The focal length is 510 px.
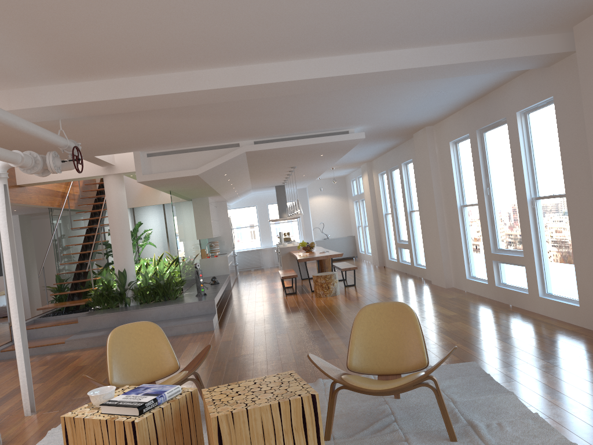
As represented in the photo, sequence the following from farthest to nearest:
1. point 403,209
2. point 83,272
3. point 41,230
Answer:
point 41,230, point 403,209, point 83,272

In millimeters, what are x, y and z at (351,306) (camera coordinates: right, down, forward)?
(846, 1302, 7936)

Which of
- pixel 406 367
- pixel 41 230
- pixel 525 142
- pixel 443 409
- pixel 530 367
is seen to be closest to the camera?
pixel 443 409

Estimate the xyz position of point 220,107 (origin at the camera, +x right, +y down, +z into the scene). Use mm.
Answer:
(-807, -1219, 5444)

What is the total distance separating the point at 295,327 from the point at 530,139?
371 centimetres

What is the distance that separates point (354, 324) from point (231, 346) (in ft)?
9.59

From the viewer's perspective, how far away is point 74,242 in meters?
11.0

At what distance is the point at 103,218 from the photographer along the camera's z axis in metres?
10.9

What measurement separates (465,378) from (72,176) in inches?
275

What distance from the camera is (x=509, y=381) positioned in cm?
389

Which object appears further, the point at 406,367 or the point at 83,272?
the point at 83,272

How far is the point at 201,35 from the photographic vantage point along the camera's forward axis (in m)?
3.65

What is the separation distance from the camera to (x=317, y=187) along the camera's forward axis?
56.1 ft

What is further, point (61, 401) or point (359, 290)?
point (359, 290)

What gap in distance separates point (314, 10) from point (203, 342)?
15.0 ft

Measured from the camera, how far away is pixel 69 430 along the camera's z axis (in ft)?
8.99

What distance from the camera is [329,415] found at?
324 cm

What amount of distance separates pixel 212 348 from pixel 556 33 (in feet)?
16.2

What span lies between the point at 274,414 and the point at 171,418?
603 millimetres

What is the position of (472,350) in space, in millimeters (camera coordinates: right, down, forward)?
(1656, 1199, 4823)

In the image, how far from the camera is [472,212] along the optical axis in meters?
7.61

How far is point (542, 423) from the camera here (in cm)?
310

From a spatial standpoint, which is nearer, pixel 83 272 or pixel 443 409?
pixel 443 409
